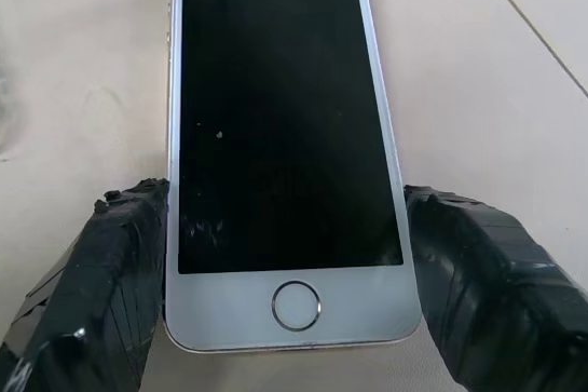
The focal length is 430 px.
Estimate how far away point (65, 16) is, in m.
0.126
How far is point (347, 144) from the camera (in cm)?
10.7
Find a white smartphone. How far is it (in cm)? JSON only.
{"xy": [289, 248], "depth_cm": 9.7}
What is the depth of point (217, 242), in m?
0.097
